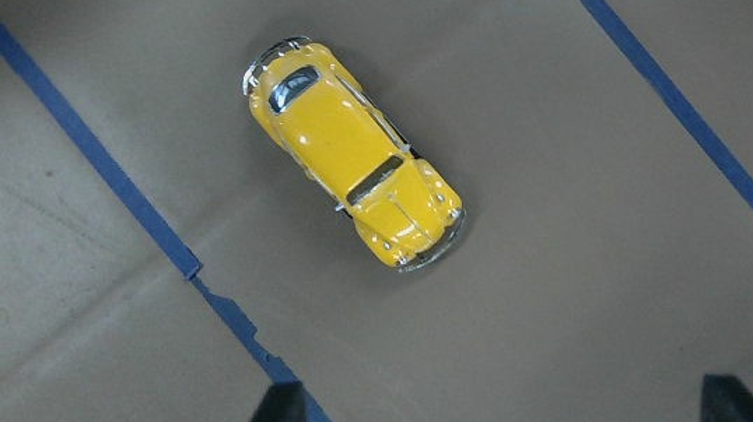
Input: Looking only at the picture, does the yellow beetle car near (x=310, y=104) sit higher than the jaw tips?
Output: yes
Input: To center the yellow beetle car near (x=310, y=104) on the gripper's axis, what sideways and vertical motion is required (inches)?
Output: 2.9 inches left, 2.7 inches up
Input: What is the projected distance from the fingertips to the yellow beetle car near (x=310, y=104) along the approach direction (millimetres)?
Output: 136 millimetres
